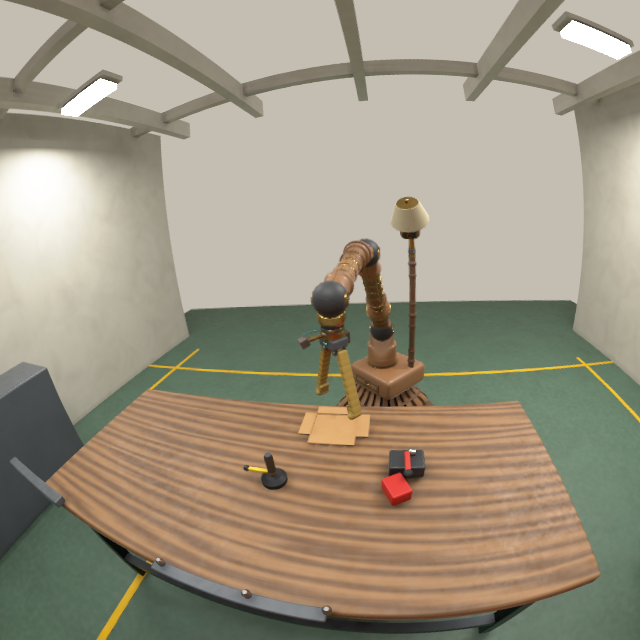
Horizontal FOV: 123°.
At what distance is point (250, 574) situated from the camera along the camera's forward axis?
567 millimetres

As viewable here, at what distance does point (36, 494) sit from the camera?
122.7cm

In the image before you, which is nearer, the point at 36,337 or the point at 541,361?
the point at 36,337

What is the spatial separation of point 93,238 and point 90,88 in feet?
6.001

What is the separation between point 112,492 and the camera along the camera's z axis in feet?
2.603

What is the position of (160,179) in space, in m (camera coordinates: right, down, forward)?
(-2.475, -2.180, 3.799)

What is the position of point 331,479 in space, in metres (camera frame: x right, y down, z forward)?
(0.039, 0.535, 0.898)

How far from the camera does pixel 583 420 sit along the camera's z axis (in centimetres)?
177.6

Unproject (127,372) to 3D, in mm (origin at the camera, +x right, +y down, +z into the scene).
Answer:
(-2525, 689, 3296)

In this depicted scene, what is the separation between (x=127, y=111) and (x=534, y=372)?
5.437 m

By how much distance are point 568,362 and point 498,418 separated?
2.749 metres

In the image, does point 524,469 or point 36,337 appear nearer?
point 524,469

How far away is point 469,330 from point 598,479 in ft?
9.432

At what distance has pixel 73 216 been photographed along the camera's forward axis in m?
2.378

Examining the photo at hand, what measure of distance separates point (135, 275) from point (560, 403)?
516.3cm

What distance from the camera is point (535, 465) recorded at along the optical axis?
0.766 metres

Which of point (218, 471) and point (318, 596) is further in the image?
point (218, 471)

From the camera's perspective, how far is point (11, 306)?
169.9 cm

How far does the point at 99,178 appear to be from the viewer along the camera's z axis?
265.6 centimetres

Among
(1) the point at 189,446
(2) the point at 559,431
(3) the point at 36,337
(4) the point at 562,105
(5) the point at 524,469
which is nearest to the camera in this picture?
(5) the point at 524,469

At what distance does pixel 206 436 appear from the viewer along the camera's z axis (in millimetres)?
1143

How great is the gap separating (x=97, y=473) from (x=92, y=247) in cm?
295.2

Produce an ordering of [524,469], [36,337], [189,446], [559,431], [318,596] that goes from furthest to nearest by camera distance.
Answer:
[36,337]
[559,431]
[189,446]
[524,469]
[318,596]
